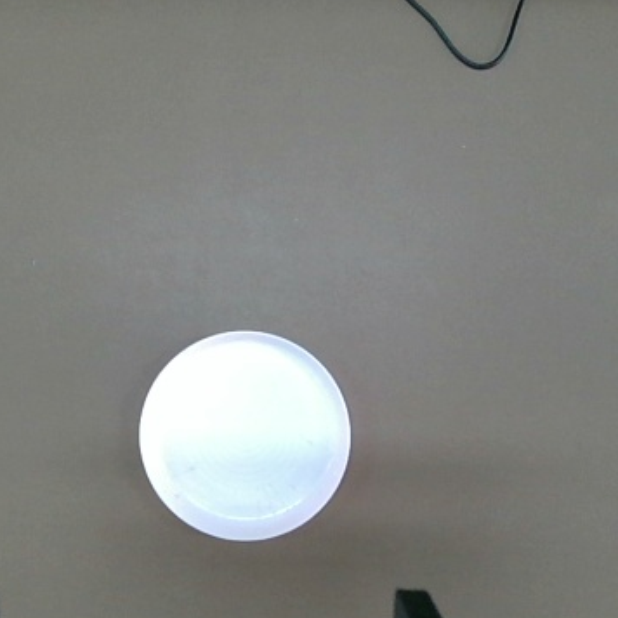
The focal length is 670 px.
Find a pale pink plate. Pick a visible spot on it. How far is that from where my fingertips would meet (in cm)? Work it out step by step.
Where the fingertips would meet: pixel (203, 606), depth ≈ 16.4 cm
Pale pink plate: pixel (245, 436), depth ≈ 60.0 cm
Ahead = object depth − fingertip depth = 60.0 − 16.4 = 43.6 cm
Right of the fingertips ≈ 0.9 cm
Down from the fingertips ≈ 0.7 cm
Total distance = √(ahead² + right² + down²) = √(43.6² + 0.9² + 0.7²) = 43.6 cm
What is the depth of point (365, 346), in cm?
60.0
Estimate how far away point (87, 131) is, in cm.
60.6
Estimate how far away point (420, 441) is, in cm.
60.1
